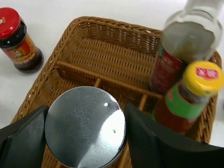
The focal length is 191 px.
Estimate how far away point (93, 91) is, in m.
0.14
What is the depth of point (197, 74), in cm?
17.1
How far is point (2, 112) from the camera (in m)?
0.39
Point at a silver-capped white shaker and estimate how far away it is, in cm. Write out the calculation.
Location: (85, 133)
Edge pixels: (44, 129), (125, 129)
Size in the image = 125 − 44 = 81 px
Physical size ≈ 5.3 cm
Distance from the camera = focal length × physical size ÷ size in the image = 191 × 5.3 ÷ 81 = 12.5 cm
